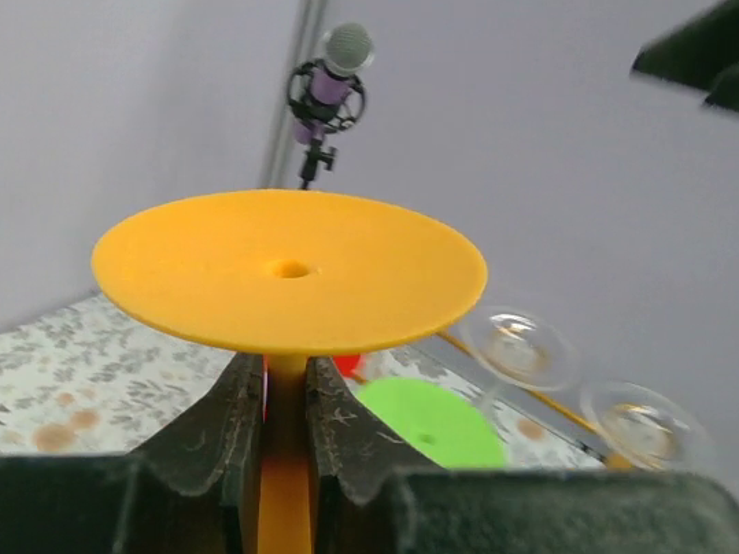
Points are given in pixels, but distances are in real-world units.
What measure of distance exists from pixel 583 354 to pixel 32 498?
3.041ft

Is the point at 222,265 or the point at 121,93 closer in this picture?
the point at 222,265

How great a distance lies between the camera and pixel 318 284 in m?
0.107

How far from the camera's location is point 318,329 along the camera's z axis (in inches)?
3.71

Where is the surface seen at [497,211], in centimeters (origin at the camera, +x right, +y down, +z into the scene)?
(18.1, -9.4, 88.8)

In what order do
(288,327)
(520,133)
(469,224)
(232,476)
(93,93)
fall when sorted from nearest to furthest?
(232,476), (288,327), (93,93), (520,133), (469,224)

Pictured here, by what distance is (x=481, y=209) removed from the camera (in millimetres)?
896

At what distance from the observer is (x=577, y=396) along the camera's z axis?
909 millimetres

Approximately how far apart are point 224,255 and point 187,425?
35mm

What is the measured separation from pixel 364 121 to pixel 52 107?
1.567 ft

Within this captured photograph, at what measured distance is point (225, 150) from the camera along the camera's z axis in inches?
35.97

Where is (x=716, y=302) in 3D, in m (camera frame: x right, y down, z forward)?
(0.430, 0.033, 0.795)

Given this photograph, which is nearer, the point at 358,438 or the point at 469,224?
the point at 358,438

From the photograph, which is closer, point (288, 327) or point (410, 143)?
point (288, 327)

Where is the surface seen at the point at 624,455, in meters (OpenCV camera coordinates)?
(0.127, 0.091, 0.313)

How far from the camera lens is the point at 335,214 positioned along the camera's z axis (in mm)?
135

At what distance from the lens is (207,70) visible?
78.9 centimetres

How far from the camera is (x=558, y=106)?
31.76 inches

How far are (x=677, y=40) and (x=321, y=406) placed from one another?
295mm

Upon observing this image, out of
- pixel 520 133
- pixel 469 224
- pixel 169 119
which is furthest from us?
pixel 469 224

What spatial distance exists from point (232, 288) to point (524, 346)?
0.289m

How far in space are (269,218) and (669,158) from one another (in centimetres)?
75.6

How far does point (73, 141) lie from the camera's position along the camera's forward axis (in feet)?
2.130
